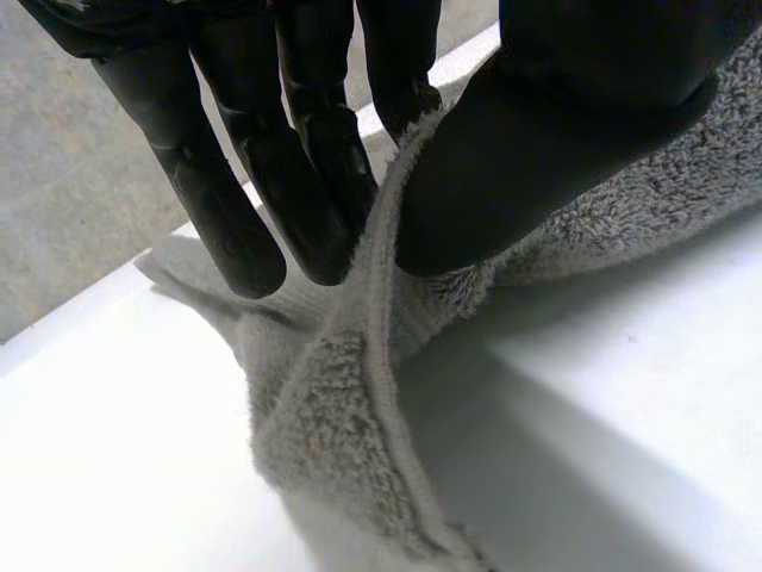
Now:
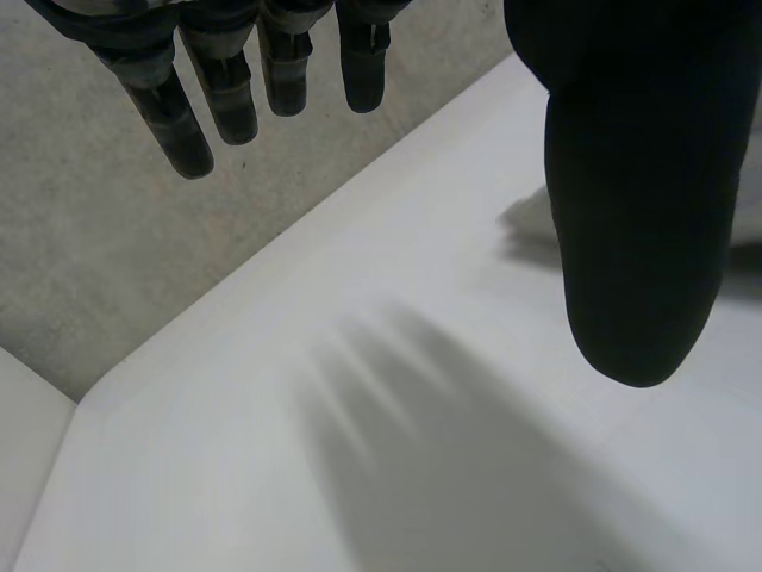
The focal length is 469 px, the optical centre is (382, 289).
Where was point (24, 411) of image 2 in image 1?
out of view
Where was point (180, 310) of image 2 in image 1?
[98, 277]
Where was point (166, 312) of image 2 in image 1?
[82, 278]
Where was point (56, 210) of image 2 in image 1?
out of view
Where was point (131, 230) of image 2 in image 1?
[46, 188]
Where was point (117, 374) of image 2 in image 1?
[21, 339]
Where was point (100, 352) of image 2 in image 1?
[6, 315]
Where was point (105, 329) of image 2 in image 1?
[12, 291]
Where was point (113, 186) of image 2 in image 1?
[26, 138]
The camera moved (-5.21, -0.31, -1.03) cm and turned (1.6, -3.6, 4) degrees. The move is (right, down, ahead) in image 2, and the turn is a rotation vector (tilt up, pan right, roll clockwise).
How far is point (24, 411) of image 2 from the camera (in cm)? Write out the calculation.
Same point in image 1: out of view, so can't triangulate
Depth ≈ 49.4 cm
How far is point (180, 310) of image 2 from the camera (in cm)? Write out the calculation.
Same point in image 1: (98, 277)
Lens distortion: small
Corrected for the turn = (98, 277) rotated by (-1.6, 3.6, -4) degrees = (137, 308)
Parallax in x = 137 - 180 = -43 px
Pixels from centre = 137 - 382 = -245 px
Depth = (focal length * move right - pixels from centre * move ahead) / parallax = (469 * (-5.21) - (-245) * (-1.03)) / (-43) = (-2443.49 - 252.35) / (-43) = -2695.84 / (-43) = 62.7 cm
